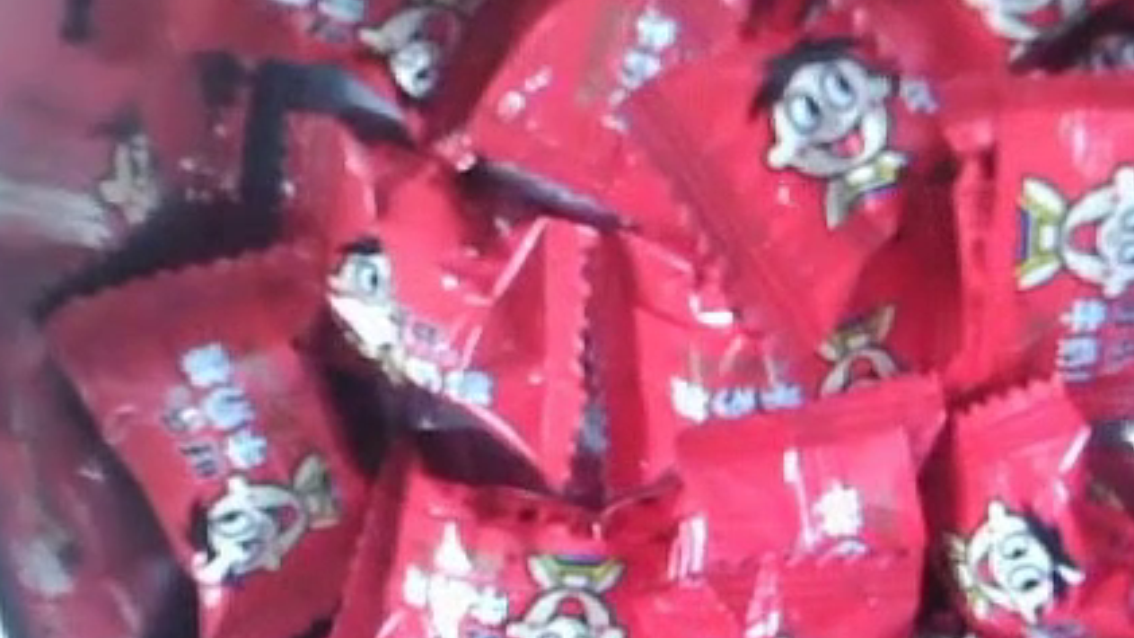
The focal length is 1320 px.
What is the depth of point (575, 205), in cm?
14.1
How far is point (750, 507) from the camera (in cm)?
13.5
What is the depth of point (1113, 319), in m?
0.128
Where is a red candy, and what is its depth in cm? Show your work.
Position in the image: (197, 386)
Opposite edges: (163, 275), (331, 604)
Span in the image = √((331 - 163)² + (604 - 275)²) = 369 px
Real span ≈ 4.1 cm
Distance from the camera = focal length × real span / span in the image = 1320 × 4.1 / 369 = 14.7 cm
